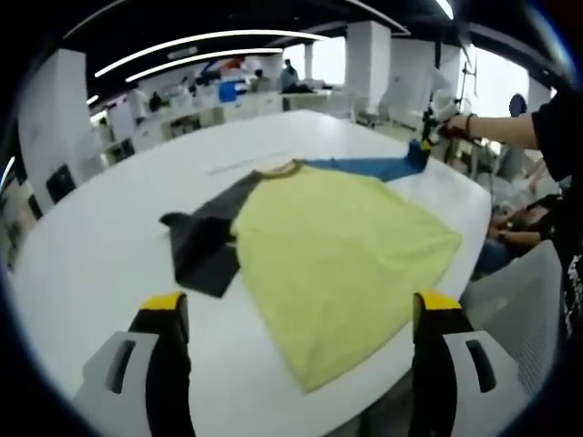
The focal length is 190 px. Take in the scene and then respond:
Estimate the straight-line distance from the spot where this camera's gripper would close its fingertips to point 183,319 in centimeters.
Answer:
7.5

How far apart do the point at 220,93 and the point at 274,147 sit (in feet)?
6.68

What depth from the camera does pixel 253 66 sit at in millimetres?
4786

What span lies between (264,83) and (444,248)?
465.4 centimetres

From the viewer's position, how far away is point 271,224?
0.32 meters

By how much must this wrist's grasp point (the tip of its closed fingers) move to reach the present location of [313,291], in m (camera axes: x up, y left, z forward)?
(-0.047, -0.021, 0.104)

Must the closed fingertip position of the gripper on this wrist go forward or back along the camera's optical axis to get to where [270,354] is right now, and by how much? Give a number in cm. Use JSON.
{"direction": "forward", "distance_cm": 4.3}

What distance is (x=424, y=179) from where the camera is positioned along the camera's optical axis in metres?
0.46

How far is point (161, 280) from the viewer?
0.750 ft

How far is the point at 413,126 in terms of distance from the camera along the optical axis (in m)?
3.69

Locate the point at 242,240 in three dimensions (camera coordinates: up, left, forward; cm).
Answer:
(-4.2, 8.8, 29.4)

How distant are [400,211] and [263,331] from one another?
0.32 metres

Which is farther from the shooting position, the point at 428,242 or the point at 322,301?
the point at 428,242

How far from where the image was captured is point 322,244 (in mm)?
288

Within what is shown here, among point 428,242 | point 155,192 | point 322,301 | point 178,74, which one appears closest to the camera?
point 322,301

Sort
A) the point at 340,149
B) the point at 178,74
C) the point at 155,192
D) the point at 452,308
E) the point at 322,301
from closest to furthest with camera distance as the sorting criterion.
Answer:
the point at 452,308 < the point at 322,301 < the point at 155,192 < the point at 340,149 < the point at 178,74

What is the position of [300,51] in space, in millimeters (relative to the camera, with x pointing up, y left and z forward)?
(5107, -42, 4494)

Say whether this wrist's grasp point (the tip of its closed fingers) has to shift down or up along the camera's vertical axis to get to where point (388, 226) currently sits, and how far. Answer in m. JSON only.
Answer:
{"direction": "up", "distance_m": 0.029}

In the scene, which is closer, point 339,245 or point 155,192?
point 339,245

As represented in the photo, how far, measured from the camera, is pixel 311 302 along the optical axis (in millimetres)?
217

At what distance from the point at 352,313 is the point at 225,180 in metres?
0.40

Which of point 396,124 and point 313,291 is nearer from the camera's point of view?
point 313,291

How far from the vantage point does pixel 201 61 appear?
413.1 centimetres

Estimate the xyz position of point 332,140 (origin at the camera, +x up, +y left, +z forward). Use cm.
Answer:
(26.6, -12.3, 66.0)

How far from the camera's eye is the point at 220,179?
1.478ft

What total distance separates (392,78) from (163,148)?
5.10 meters

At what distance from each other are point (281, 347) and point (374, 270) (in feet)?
0.53
